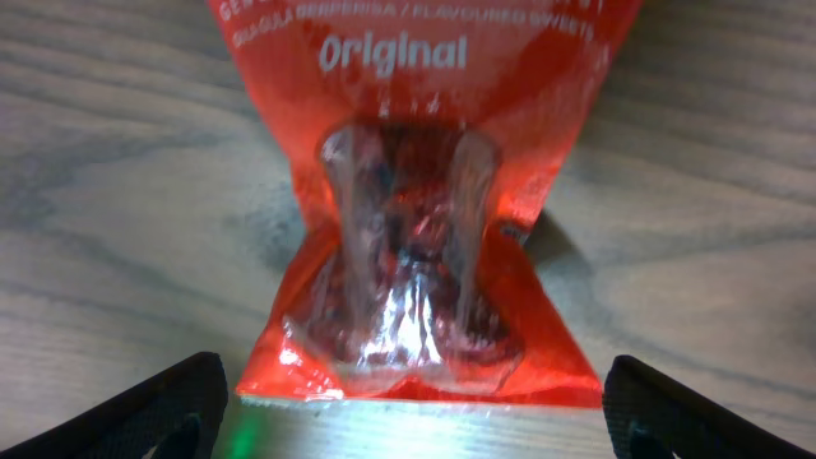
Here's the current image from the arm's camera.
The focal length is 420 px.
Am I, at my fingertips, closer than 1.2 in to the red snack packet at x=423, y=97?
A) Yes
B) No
B

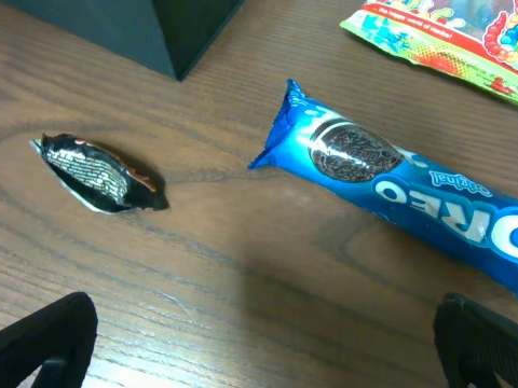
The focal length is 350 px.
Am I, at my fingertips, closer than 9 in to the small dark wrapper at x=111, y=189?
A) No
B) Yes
B

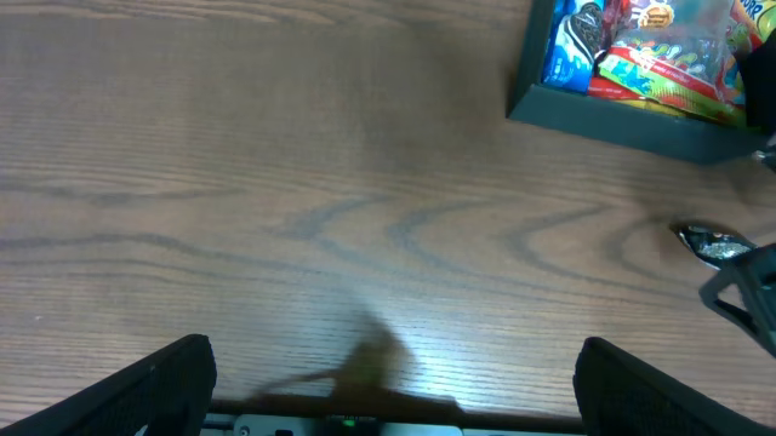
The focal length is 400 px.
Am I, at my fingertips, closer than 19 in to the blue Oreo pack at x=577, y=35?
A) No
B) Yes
B

